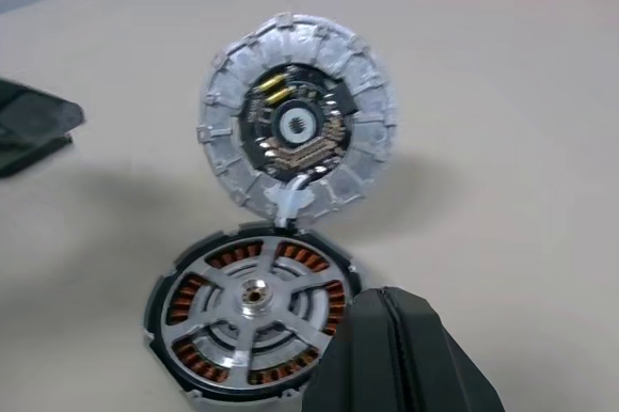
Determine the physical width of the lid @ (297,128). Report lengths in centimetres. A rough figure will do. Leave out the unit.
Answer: 9
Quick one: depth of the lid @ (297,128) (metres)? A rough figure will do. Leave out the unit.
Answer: 0.20
